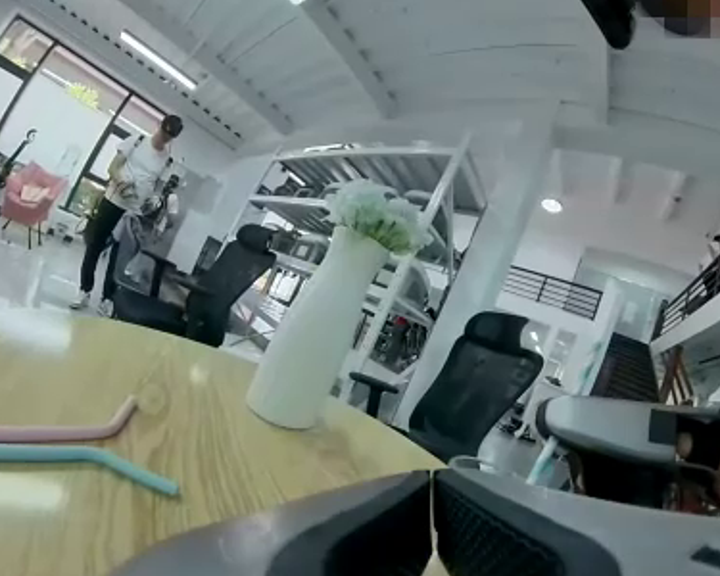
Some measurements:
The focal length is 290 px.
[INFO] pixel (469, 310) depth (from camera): 1.5 metres
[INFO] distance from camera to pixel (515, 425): 3.0 metres
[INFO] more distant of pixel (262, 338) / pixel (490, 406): pixel (262, 338)
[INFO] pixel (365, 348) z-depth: 1.3 metres
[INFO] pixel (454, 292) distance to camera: 1.6 metres
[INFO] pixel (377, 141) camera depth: 3.1 metres
